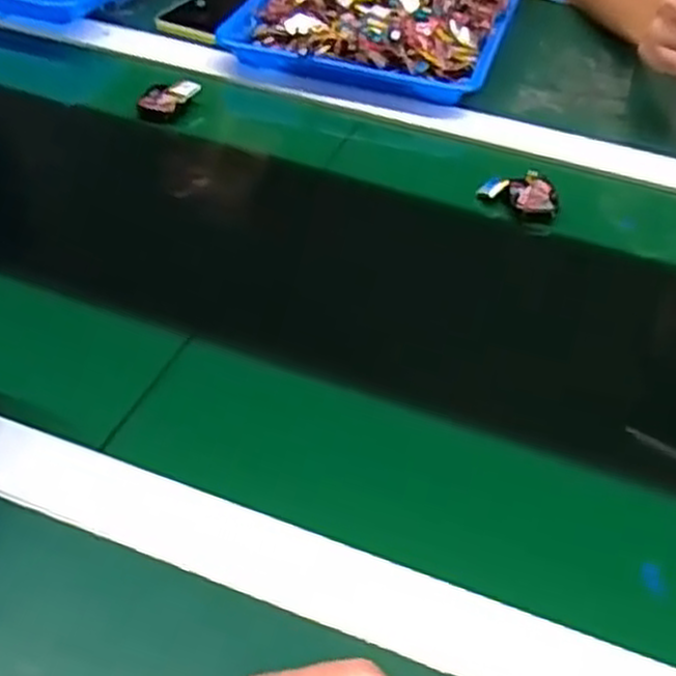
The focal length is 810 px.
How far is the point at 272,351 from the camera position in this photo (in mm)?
1394

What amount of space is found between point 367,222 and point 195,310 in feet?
1.11

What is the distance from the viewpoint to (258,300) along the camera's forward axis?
1370 millimetres

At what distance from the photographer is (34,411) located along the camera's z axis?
118.1 cm

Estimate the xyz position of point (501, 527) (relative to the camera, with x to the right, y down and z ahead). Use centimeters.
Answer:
(10.1, 11.7, 49.2)

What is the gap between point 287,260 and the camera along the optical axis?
1335 millimetres

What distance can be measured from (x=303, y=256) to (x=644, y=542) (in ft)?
3.07

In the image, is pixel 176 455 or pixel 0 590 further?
pixel 176 455

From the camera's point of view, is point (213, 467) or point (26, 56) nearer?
point (213, 467)

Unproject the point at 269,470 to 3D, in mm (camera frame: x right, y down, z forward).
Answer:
(-42, 81, 495)

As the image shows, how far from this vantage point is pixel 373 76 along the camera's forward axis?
2.270 ft

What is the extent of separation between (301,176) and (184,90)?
1.960 ft

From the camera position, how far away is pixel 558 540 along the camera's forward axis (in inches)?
18.92

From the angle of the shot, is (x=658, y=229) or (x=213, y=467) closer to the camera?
(x=213, y=467)

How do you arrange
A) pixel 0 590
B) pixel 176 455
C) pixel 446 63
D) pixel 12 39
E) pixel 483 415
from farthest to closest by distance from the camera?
pixel 483 415
pixel 12 39
pixel 446 63
pixel 176 455
pixel 0 590

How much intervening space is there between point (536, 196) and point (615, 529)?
255mm

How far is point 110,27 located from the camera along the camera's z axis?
76.0 centimetres

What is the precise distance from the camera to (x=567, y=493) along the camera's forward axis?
48.5 cm

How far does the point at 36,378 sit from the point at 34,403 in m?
0.04

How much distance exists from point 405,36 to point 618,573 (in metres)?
0.47

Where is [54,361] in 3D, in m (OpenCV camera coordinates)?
(-0.410, 0.034, 1.190)

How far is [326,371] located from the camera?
138.0 centimetres

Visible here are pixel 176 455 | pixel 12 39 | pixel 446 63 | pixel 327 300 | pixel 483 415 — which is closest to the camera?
pixel 176 455
